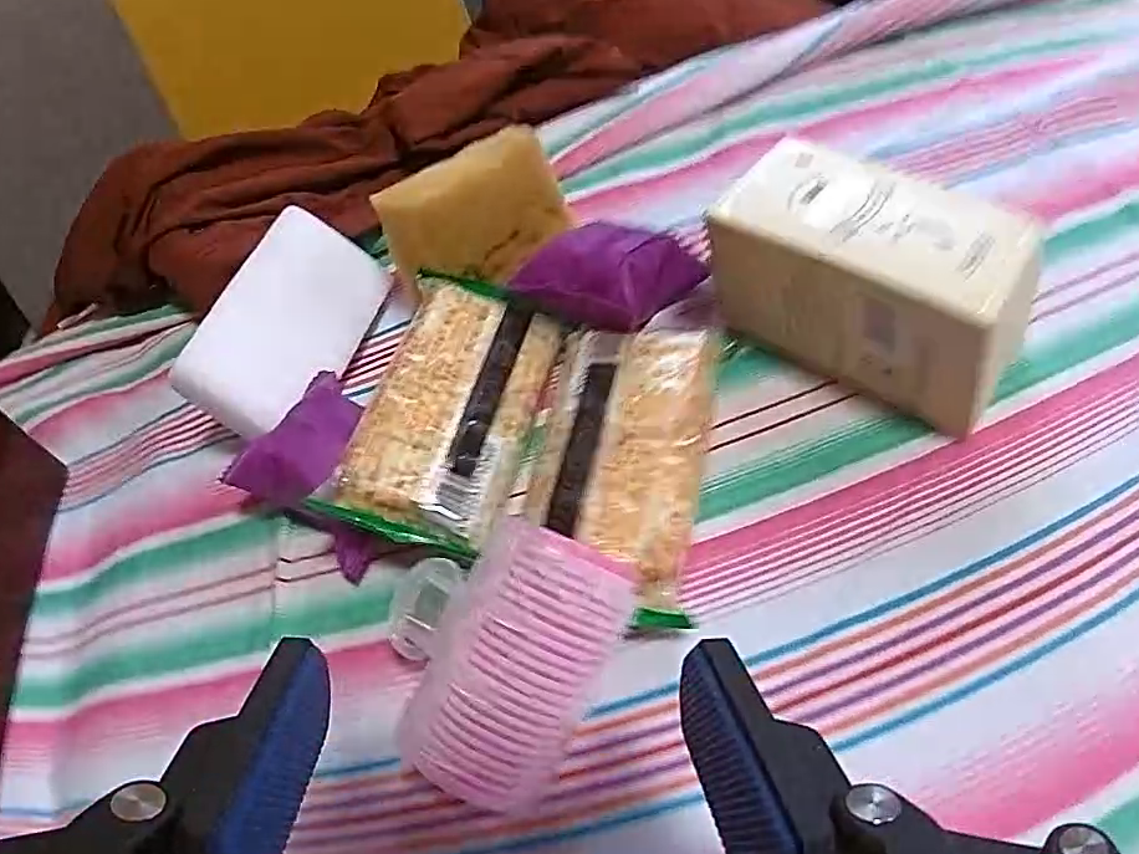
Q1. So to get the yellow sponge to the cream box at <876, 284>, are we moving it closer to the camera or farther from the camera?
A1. closer

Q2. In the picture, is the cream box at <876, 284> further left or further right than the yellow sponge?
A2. right

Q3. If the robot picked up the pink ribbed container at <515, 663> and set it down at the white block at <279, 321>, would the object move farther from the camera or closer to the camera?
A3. farther

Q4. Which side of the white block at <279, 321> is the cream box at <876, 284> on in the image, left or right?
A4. right

